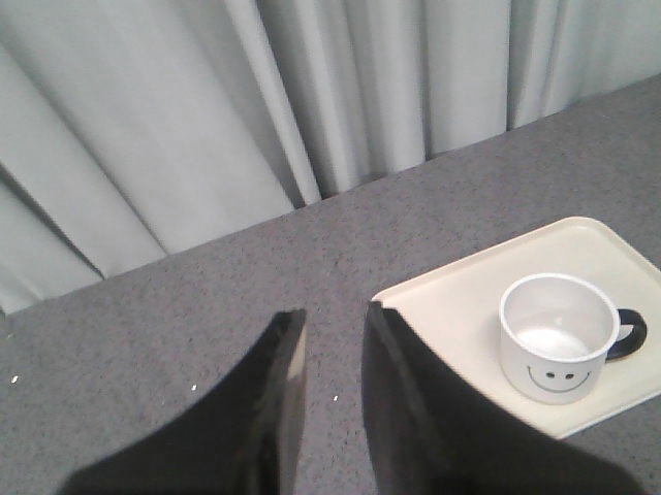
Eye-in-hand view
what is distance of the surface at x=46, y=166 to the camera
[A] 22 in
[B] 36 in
A
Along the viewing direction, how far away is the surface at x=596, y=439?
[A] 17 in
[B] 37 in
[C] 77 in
A
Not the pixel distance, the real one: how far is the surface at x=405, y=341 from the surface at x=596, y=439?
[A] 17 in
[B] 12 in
A
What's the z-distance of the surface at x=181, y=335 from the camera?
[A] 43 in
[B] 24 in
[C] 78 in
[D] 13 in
B
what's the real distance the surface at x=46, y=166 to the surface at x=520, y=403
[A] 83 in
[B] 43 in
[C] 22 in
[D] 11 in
C
